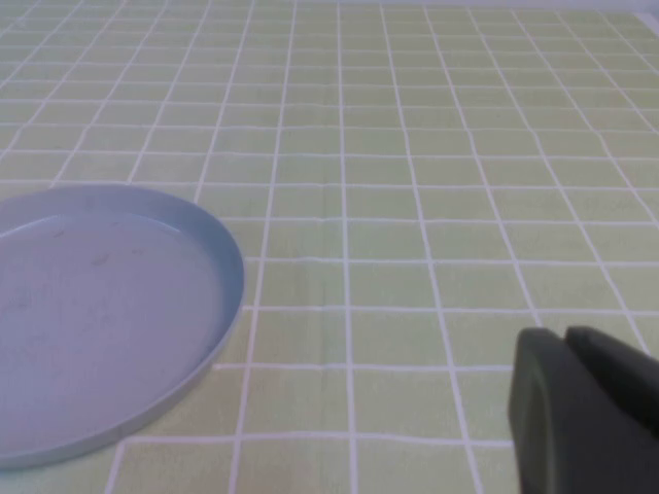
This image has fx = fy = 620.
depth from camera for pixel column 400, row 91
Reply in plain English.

561 millimetres from the camera.

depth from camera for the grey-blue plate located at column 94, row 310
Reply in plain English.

336 millimetres from the camera.

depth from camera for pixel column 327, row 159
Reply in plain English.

465 millimetres from the camera.

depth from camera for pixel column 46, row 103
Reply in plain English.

532 millimetres from the camera.

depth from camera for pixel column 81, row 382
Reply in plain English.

298 millimetres from the camera.

